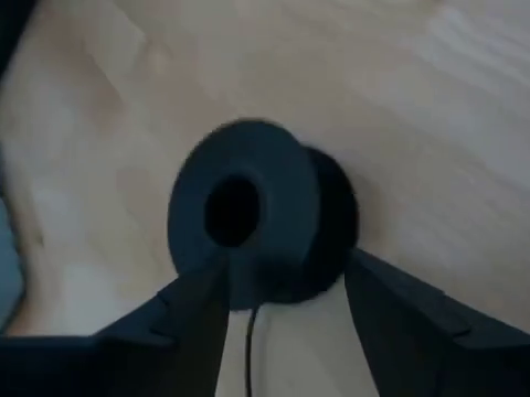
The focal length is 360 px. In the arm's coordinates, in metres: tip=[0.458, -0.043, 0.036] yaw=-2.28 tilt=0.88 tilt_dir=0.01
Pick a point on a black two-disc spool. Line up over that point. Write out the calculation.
Black two-disc spool: at (301, 221)
Going straight down, the gripper lands at: (298, 262)
Error right in the image ≈ 0.002 m
Error up in the image ≈ 0.012 m
Image right, in the arm's axes = (cos(yaw), sin(yaw)) = (cos(-2.28), sin(-2.28)) = (-0.651, -0.759)
Image up, in the arm's axes = (-sin(yaw), cos(yaw)) = (0.759, -0.651)
Move = error right × image right + error up × image up = 0.002 × (-0.651, -0.759) + 0.012 × (0.759, -0.651) = (0.008, -0.009) m
Goal = tip + move = (0.458, -0.043) + (0.008, -0.009) = (0.466, -0.052) m
Distance to move = √(0.008² + (-0.009)²) = 0.012 m
Lined up already (within 0.02 m)? 0.012 < 0.02, so yes
